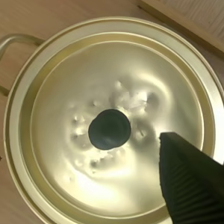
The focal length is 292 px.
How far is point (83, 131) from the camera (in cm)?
21.9
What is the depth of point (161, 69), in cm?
21.8
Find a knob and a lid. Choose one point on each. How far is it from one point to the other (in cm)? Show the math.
Knob: pixel (110, 128), depth: about 19.1 cm
Lid: pixel (150, 146), depth: about 21.1 cm
Offset across the image: about 3.3 cm
Depth offset = 21.1 - 19.1 = 2.0 cm
Distance = sqrt(offset across the image^2 + depth offset^2) = sqrt(3.3^2 + 2.0^2) = 3.9 cm
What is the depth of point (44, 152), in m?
0.227
